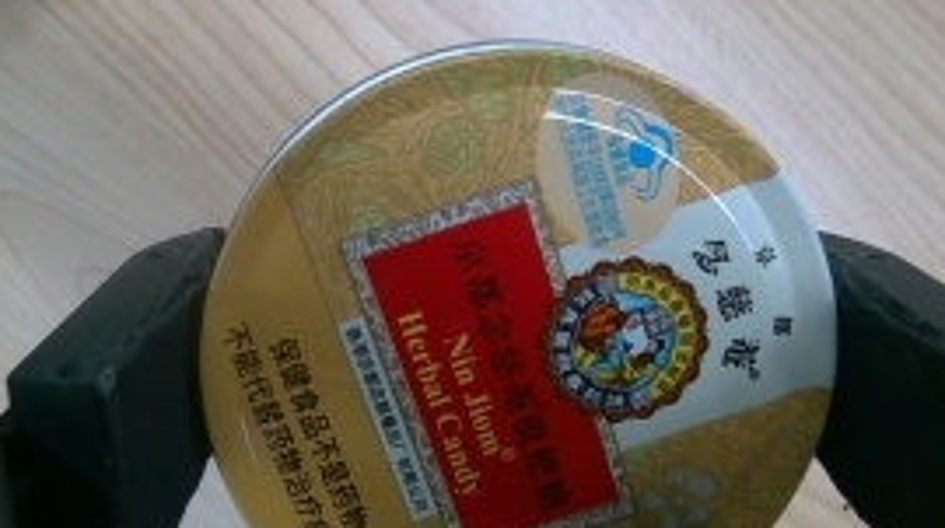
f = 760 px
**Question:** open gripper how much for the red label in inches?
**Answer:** 0.6 inches

